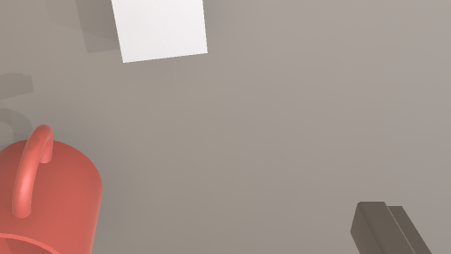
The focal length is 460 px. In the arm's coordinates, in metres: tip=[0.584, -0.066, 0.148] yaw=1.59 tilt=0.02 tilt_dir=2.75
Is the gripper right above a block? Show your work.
Block: at (160, 18)
Going straight down, the gripper lands at: (169, 46)
Gap right in the picture ≈ -0.005 m
Gap up in the picture ≈ 0.016 m
Picture right, in the arm's axes = (cos(yaw), sin(yaw)) = (cos(1.59), sin(1.59)) = (-0.019, 1.000)
Picture up, in the arm's axes = (-sin(yaw), cos(yaw)) = (-1.000, -0.019)
Move = gap right × picture right + gap up × picture up = -0.005 × (-0.019, 1.000) + 0.016 × (-1.000, -0.019) = (-0.016, -0.005) m
Target = tip + move = (0.584, -0.066) + (-0.016, -0.005) = (0.568, -0.071) m
Distance to move = √((-0.016)² + (-0.005)²) = 0.017 m
Lined up (within 0.02 m)? 0.017 < 0.02, so yes
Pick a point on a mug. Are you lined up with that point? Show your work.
Mug: at (38, 223)
Going straight down, the gripper lands at: (169, 46)
Gap right in the picture ≈ -0.072 m
Gap up in the picture ≈ -0.086 m
Picture right, in the arm's axes = (cos(yaw), sin(yaw)) = (cos(1.59), sin(1.59)) = (-0.019, 1.000)
Picture up, in the arm's axes = (-sin(yaw), cos(yaw)) = (-1.000, -0.019)
Move = gap right × picture right + gap up × picture up = -0.072 × (-0.019, 1.000) + (-0.086) × (-1.000, -0.019) = (0.087, -0.070) m
Target = tip + move = (0.584, -0.066) + (0.087, -0.070) = (0.671, -0.136) m
Distance to move = √(0.087² + (-0.070)²) = 0.112 m
Lined up (within 0.02 m)? 0.112 ≥ 0.02, so no
